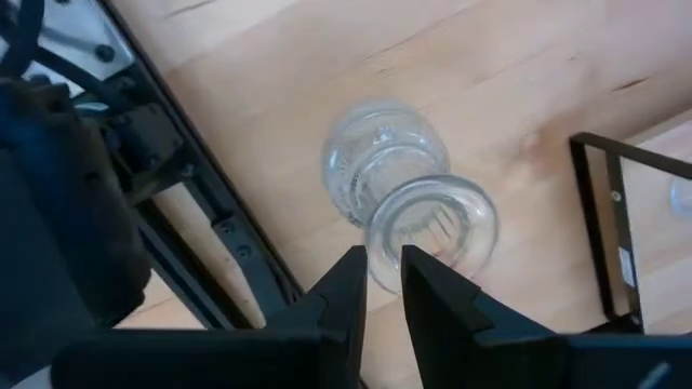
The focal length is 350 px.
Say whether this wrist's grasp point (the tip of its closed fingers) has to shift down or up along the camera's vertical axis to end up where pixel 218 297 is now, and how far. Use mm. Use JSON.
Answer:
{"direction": "down", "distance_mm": 57}

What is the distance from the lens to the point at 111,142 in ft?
0.509

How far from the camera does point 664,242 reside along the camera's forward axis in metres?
0.260

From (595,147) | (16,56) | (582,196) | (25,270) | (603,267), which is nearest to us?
(25,270)

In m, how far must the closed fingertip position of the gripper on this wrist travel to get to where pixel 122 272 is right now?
0.087

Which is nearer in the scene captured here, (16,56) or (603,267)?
(16,56)

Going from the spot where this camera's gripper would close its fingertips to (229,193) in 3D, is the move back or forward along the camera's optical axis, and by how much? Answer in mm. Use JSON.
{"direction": "forward", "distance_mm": 122}

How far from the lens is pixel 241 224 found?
23.8 centimetres

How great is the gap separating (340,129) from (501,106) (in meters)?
0.117

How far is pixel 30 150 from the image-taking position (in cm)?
8.9

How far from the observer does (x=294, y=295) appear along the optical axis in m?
0.273

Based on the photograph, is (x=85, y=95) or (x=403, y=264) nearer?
(x=403, y=264)

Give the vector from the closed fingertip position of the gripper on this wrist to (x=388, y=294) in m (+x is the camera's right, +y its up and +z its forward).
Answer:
(0.025, -0.065, 0.196)

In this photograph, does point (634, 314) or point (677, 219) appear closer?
point (677, 219)

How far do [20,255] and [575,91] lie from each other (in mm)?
310

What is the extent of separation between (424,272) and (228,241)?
0.615 feet

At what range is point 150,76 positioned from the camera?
0.648ft

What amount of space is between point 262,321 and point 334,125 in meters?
0.172

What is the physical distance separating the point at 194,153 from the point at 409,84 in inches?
5.76

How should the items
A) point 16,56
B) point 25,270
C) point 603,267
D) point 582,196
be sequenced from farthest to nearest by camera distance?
point 603,267
point 582,196
point 16,56
point 25,270

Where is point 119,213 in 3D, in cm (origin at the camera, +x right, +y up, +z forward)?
(-7.9, -0.5, 11.9)

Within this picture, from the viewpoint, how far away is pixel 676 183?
0.240m

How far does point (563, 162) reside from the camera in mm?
274

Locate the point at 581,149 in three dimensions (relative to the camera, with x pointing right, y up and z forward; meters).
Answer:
(0.175, 0.036, 0.261)

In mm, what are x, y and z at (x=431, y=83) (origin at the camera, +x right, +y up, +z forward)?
(56, 78, 237)

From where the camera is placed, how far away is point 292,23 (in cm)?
21.3

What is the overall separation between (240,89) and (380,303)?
0.208 metres
